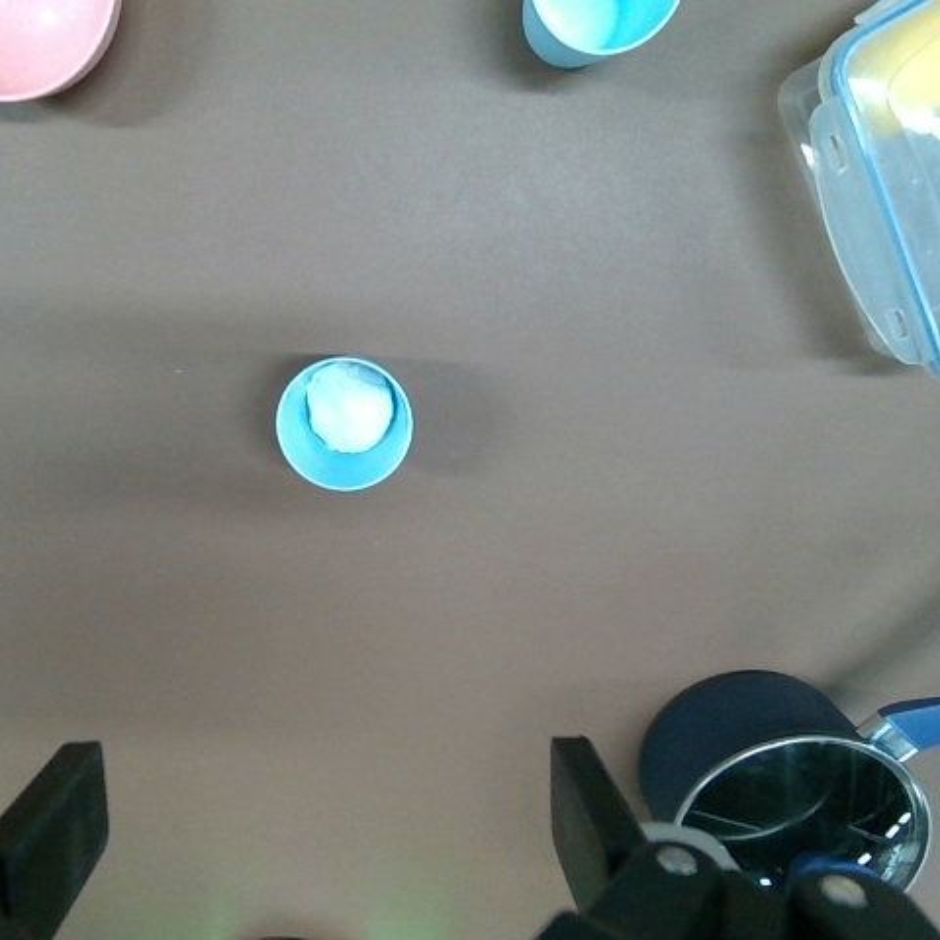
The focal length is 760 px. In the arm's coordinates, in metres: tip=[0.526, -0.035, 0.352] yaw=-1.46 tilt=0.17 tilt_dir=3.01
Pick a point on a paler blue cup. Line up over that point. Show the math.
Paler blue cup: pixel (345, 423)
Where the gripper would land: (380, 416)
Error right in the image ≈ -0.023 m
Error up in the image ≈ -0.005 m
Image right, in the arm's axes = (cos(yaw), sin(yaw)) = (cos(-1.46), sin(-1.46)) = (0.111, -0.994)
Image up, in the arm's axes = (-sin(yaw), cos(yaw)) = (0.994, 0.111)
Move = error right × image right + error up × image up = -0.023 × (0.111, -0.994) + (-0.005) × (0.994, 0.111) = (-0.008, 0.022) m
Goal = tip + move = (0.526, -0.035) + (-0.008, 0.022) = (0.518, -0.013) m
Distance to move = √((-0.008)² + 0.022²) = 0.023 m
Already lined up (within 0.02 m)? 0.023 ≥ 0.02, so no
